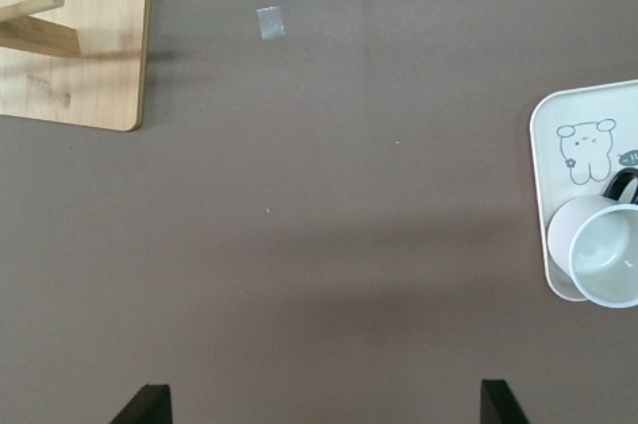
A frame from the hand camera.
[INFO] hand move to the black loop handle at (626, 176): Right 0.268 m, up 0.051 m, forward 0.352 m.
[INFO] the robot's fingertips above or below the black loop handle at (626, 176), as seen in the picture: Below.
